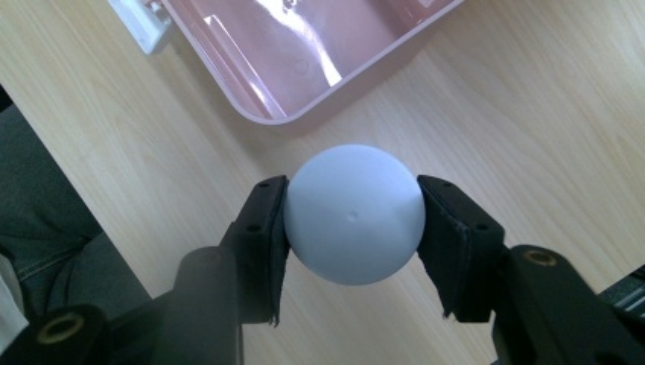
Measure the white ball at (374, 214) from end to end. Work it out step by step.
True span ≈ 3.7 cm
Edge pixels: (285, 214), (425, 214)
Span in the image = 425 - 285 = 140 px
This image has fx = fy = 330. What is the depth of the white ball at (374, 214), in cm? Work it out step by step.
Distance from the camera = focal length · true span / span in the image = 330 · 3.7 / 140 = 8.7 cm
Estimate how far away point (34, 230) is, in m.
0.379
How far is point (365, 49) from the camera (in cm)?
29.3
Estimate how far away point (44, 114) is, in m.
0.298
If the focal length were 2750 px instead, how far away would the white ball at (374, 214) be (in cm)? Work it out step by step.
Distance from the camera = focal length · true span / span in the image = 2750 · 3.7 / 140 = 72.7 cm
